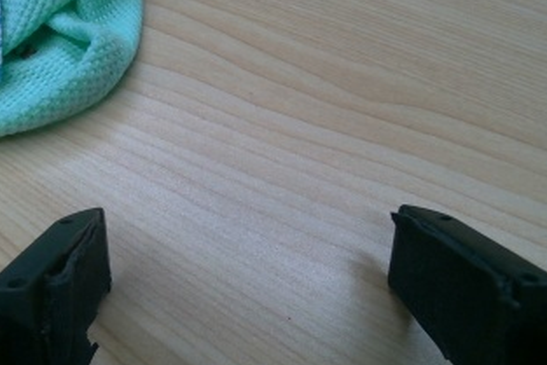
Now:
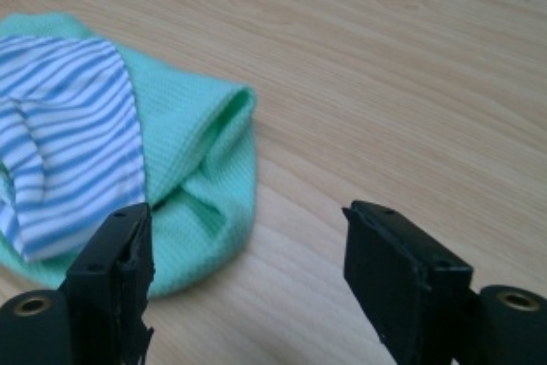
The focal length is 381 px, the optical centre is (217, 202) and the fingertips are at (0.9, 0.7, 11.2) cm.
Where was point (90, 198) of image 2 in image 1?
out of view
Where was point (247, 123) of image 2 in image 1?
out of view
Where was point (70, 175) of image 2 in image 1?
out of view
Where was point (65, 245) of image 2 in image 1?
out of view
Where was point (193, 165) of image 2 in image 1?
out of view
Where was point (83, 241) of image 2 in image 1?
out of view
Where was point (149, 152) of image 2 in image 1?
out of view
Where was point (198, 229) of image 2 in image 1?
[67, 66]
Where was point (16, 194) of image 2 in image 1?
out of view
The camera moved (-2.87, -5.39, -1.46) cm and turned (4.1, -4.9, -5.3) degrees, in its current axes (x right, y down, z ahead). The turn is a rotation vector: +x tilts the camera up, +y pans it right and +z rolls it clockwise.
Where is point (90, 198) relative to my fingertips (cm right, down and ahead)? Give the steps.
Same point in image 1: out of view, so can't triangulate
Depth ≈ 14.9 cm
Right of the camera = (x - centre x) * depth / focal length = (90 - 217) * 14.9 / 381 = -5.0 cm
Down from the camera = (y - centre y) * depth / focal length = (198 - 202) * 14.9 / 381 = -0.2 cm
Offset = (right, down, depth) - fingertips = (-5.0, -0.2, 14.9) - (0.9, 0.7, 11.2) = (-5.9, -0.9, 3.7) cm
Between the fingers? no
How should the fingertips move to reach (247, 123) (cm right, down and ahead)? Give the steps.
Same point in image 1: out of view, so can't triangulate
Depth ≈ 18.0 cm
Right of the camera = (x - centre x) * depth / focal length = (247 - 217) * 18.0 / 381 = 1.4 cm
Down from the camera = (y - centre y) * depth / focal length = (123 - 202) * 18.0 / 381 = -3.7 cm
Offset = (right, down, depth) - fingertips = (1.4, -3.7, 18.0) - (0.9, 0.7, 11.2) = (0.5, -4.4, 6.8) cm
Between the fingers? no
